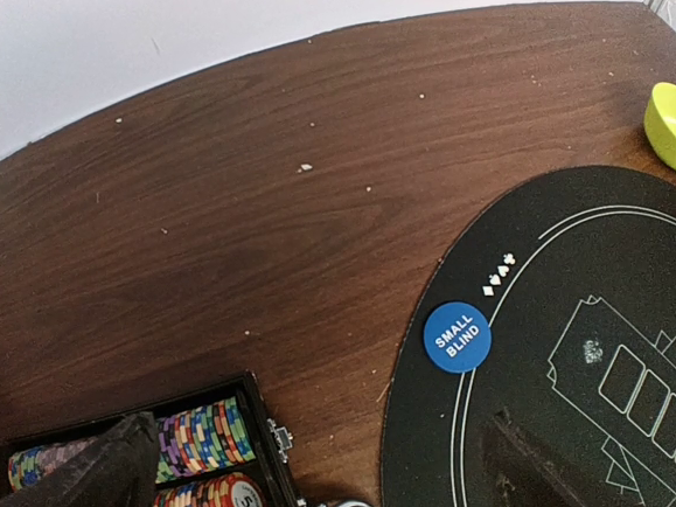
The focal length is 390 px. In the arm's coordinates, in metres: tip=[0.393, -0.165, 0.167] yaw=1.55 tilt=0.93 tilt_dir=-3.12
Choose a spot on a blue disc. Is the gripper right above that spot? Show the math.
Blue disc: pixel (458, 340)
Spot straight below the gripper: (334, 437)
Gap right in the picture ≈ 0.085 m
Gap up in the picture ≈ 0.061 m
Picture right, in the arm's axes = (cos(yaw), sin(yaw)) = (cos(1.55), sin(1.55)) = (0.021, 1.000)
Picture up, in the arm's axes = (-sin(yaw), cos(yaw)) = (-1.000, 0.021)
Move = gap right × picture right + gap up × picture up = 0.085 × (0.021, 1.000) + 0.061 × (-1.000, 0.021) = (-0.059, 0.086) m
New position = tip + move = (0.393, -0.165) + (-0.059, 0.086) = (0.334, -0.079) m
Length of the move = √((-0.059)² + 0.086²) = 0.104 m
Lined up (within 0.02 m)? 0.104 ≥ 0.02, so no
